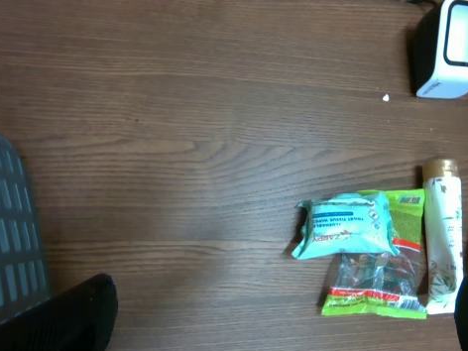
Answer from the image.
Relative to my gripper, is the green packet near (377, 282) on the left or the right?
Should be right.
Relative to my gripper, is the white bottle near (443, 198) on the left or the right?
Should be right.
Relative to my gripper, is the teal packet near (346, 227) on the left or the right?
Should be right.
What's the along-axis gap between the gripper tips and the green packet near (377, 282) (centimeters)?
It's 24 cm.
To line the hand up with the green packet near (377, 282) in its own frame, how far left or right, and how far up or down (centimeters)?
You'd move 12 cm to the right and 23 cm down.
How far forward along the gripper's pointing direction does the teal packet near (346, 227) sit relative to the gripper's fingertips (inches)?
It's 10 in.
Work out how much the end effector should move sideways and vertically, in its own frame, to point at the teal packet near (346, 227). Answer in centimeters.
To line the gripper up with the teal packet near (346, 227) in its own frame, it should move 8 cm to the right and 15 cm down.
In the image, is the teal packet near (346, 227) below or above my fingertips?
The teal packet near (346, 227) appears above the fingertips in the image.
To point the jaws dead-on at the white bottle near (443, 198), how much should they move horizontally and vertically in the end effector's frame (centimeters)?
The alignment correction needed for the white bottle near (443, 198) in gripper coordinates is 22 cm to the right and 14 cm down.
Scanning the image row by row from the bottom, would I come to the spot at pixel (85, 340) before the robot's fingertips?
Yes.
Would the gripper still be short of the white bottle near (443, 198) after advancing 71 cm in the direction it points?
No
